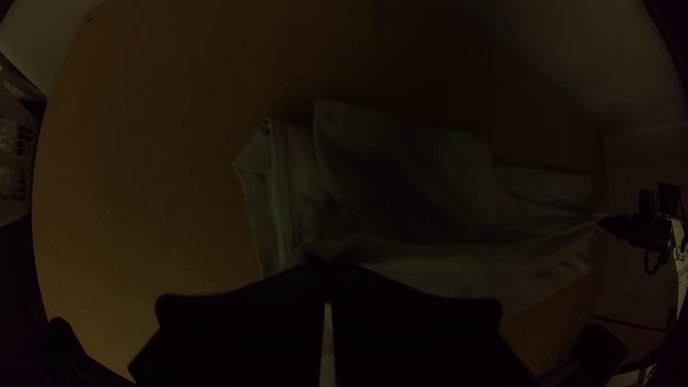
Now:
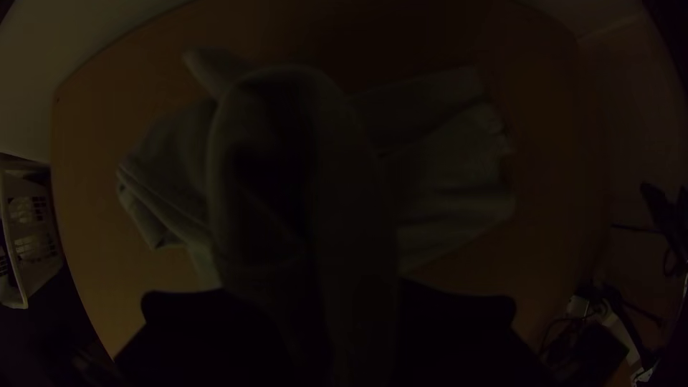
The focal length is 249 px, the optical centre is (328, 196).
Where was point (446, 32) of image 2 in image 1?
[526, 112]
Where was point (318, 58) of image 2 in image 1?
[427, 98]
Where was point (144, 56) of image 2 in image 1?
[215, 8]
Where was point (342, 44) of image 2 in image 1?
[450, 93]
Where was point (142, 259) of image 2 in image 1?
[134, 270]
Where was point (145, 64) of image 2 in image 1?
[213, 17]
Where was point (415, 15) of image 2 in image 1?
[507, 86]
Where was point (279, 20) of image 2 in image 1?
[392, 37]
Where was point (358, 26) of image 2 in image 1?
[464, 79]
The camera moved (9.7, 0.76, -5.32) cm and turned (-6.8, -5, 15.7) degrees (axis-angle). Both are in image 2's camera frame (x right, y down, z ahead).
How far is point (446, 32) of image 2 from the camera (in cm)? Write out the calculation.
Match in image 1: (526, 112)
Lens distortion: too large to triangulate
Depth by eye: about 27.5 cm
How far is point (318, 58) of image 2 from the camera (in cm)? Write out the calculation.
Match in image 1: (427, 98)
Lens distortion: too large to triangulate
Depth by eye: about 25.6 cm
